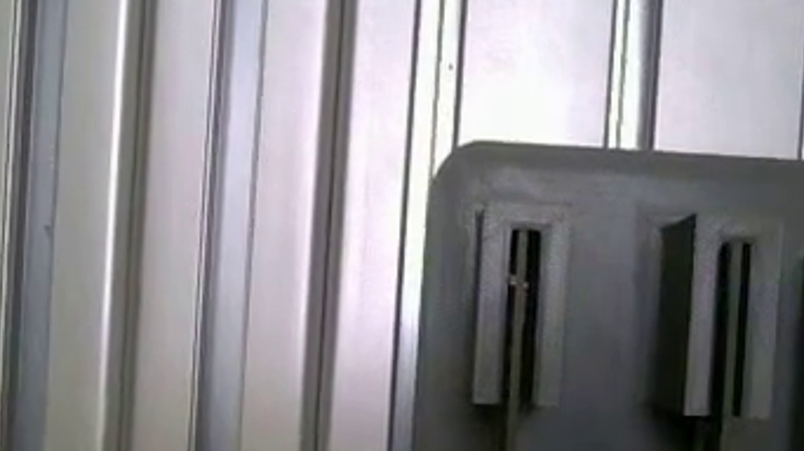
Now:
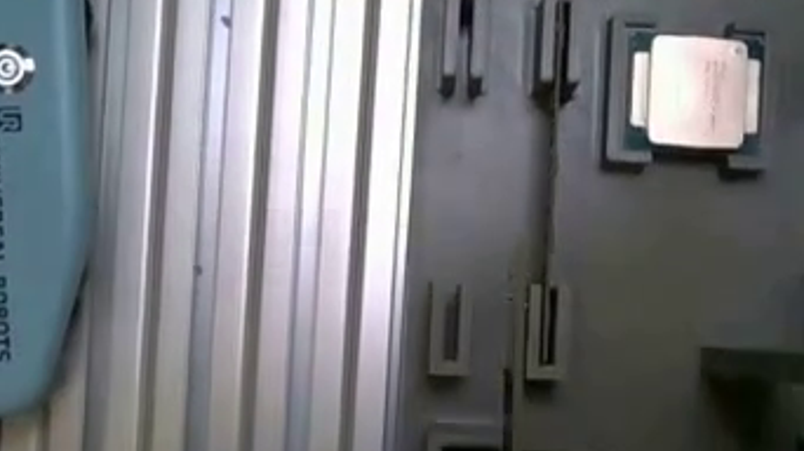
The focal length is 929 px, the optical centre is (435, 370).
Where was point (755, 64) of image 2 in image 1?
out of view
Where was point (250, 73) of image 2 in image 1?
[86, 346]
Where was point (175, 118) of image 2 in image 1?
out of view
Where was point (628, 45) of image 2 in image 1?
out of view
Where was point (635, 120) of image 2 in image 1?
out of view
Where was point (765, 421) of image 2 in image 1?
out of view
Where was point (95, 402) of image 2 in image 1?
out of view
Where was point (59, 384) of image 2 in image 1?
out of view
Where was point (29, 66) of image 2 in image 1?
out of view
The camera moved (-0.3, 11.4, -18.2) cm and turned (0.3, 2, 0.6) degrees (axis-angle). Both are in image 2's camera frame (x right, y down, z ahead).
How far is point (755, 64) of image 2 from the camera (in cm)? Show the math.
In image 1: out of view, so can't triangulate
Estimated depth: about 35.3 cm
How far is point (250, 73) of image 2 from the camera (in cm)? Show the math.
In image 1: (86, 346)
Lens distortion: small
Corrected for the turn = (86, 346) rotated by (-0.3, -2, -0.6) degrees = (48, 354)
Disparity in y = 354 - 73 = 281 px
Pixels from centre = 354 - 370 = -16 px
Depth = (focal length * move down - pixels from centre * move ahead) / disparity = (929 * 11.4 - (-16) * (-18.2)) / 281 = (10590.6 - 291.2) / 281 = 10299.4 / 281 = 36.7 cm
